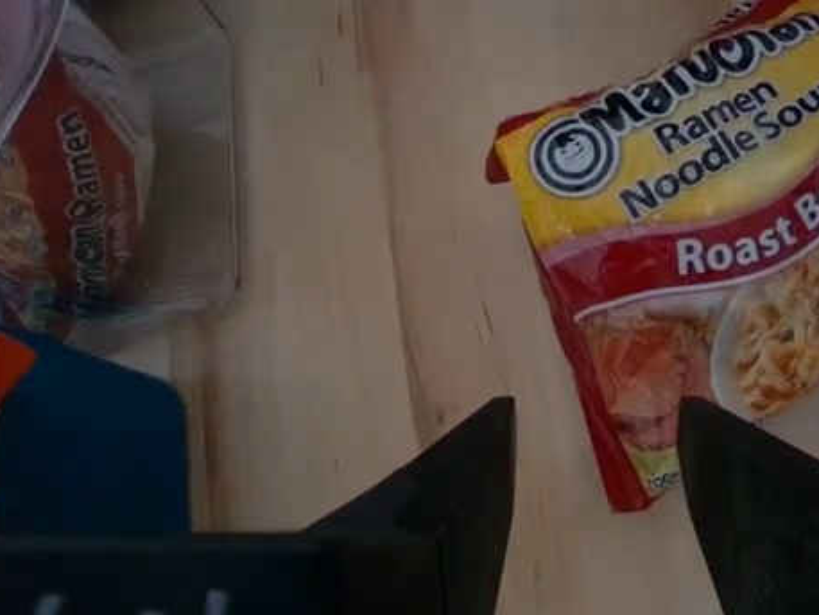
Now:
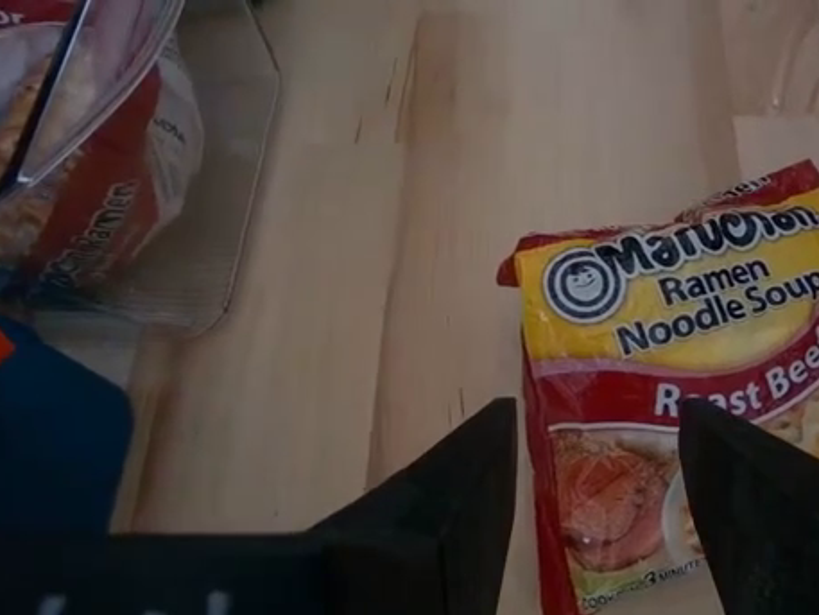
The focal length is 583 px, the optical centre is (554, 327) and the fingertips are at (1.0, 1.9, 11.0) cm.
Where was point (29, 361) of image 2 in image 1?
[59, 367]
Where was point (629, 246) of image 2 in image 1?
[615, 102]
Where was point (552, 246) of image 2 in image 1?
[533, 124]
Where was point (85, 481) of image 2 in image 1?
[155, 475]
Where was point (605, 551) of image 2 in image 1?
[659, 428]
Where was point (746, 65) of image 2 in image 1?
out of view
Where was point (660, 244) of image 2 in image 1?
[648, 92]
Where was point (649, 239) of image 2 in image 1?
[635, 89]
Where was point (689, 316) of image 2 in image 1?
[695, 160]
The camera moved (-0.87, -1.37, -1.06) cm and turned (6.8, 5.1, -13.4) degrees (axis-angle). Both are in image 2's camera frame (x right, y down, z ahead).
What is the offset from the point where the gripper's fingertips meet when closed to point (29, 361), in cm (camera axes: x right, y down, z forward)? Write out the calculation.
Same point in image 1: (59, 367)
Lens distortion: small
Without the rotation = (59, 367) rotated by (-6.8, -5.1, 13.4) degrees = (-43, 310)
Disparity in x = -43 - 29 = -72 px
Pixels from centre = -43 - 554 = -597 px
Depth = (focal length × move right - pixels from centre × move ahead) / disparity = (583 × (-0.87) - (-597) × (-1.06)) / (-72) = (-507.21 - 632.82) / (-72) = -1140.03 / (-72) = 15.8 cm
Right of the camera ≈ -14.4 cm
Down from the camera ≈ 0.9 cm
From the fingertips = (right, down, depth) - fingertips = (-14.4, 0.9, 15.8) - (1.0, 1.9, 11.0) = (-15.4, -1.0, 4.8) cm
Is that point where the fingertips would close? no
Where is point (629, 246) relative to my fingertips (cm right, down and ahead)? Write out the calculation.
Same point in image 1: (615, 102)
Lens distortion: small
Without the rotation = (615, 102) rotated by (-6.8, -5.1, 13.4) degrees = (602, 193)
Disparity in y = 193 - 246 = -53 px
Pixels from centre = 193 - 327 = -134 px
Depth = (focal length × move down - pixels from centre × move ahead) / disparity = (583 × (-1.37) - (-134) × (-1.06)) / (-53) = (-798.71 - 142.04) / (-53) = -940.75 / (-53) = 17.8 cm
Right of the camera = (x - centre x) × depth / focal length = (629 - 554) × 17.8 / 583 = 2.3 cm
Down from the camera = (y - centre y) × depth / focal length = (246 - 327) × 17.8 / 583 = -2.5 cm
From the fingertips = (right, down, depth) - fingertips = (2.3, -2.5, 17.8) - (1.0, 1.9, 11.0) = (1.3, -4.4, 6.8) cm
Is that point where the fingertips would close? no
